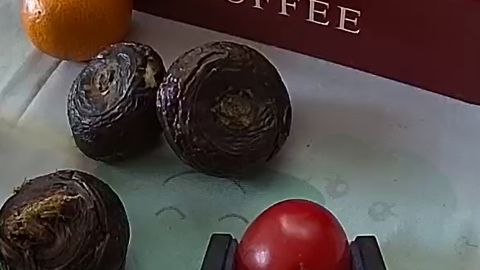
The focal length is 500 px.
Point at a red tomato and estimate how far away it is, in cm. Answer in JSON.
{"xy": [292, 257], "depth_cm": 10.5}
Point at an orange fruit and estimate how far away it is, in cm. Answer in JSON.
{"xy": [79, 3], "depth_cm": 15.7}
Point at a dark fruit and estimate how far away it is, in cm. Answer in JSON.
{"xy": [60, 232], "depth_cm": 10.8}
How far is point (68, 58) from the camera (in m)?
0.17
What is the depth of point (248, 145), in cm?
13.4
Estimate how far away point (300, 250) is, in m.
0.11
